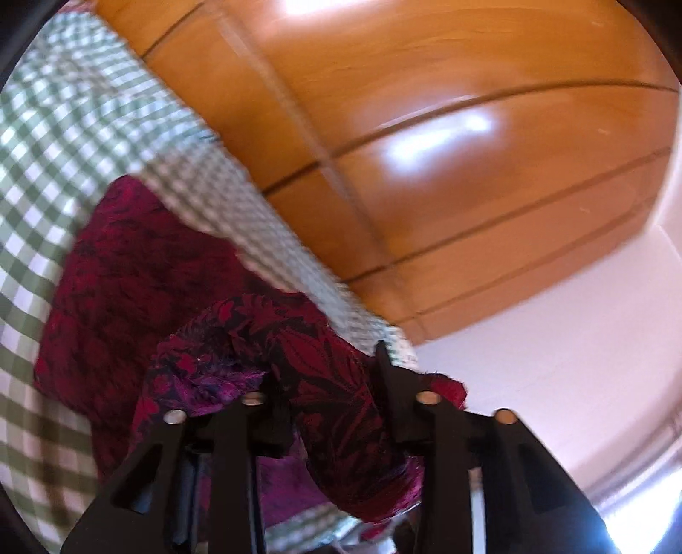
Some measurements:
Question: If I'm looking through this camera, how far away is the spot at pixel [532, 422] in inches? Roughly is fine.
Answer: The camera is 34 inches from the spot at pixel [532, 422].

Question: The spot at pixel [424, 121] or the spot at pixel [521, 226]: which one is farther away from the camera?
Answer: The spot at pixel [521, 226] is further away.

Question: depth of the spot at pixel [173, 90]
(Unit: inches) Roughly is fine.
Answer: Roughly 11 inches from the viewpoint.

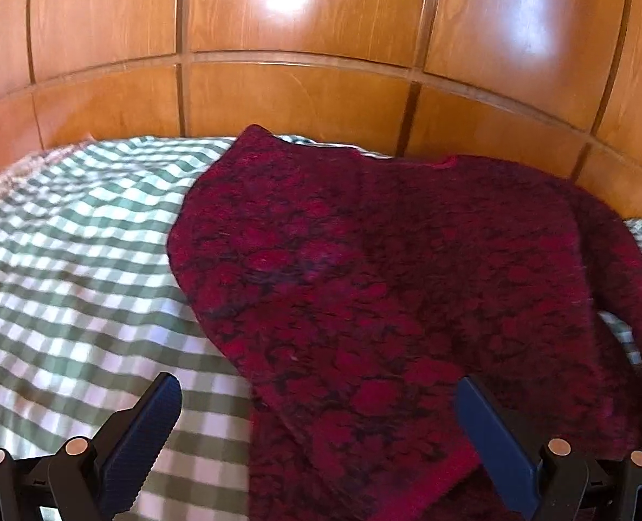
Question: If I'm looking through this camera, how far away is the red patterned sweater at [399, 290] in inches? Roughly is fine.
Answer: The camera is 9 inches from the red patterned sweater at [399, 290].

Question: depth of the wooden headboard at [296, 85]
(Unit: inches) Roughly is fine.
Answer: Roughly 19 inches from the viewpoint.

